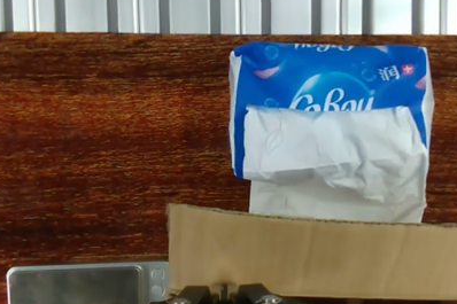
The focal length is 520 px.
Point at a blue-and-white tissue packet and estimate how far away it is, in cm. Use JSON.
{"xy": [332, 101], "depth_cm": 36.7}
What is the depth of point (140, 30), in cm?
41.1
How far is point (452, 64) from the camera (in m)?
0.421
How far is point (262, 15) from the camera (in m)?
0.413
